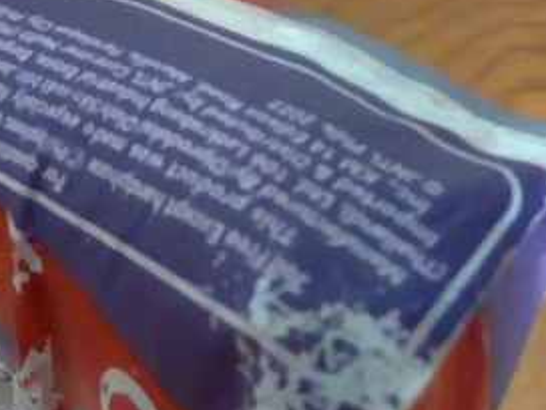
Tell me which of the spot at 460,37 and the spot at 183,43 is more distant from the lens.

The spot at 460,37

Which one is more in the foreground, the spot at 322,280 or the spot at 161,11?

The spot at 322,280

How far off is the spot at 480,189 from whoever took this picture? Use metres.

Roughly 0.067 m

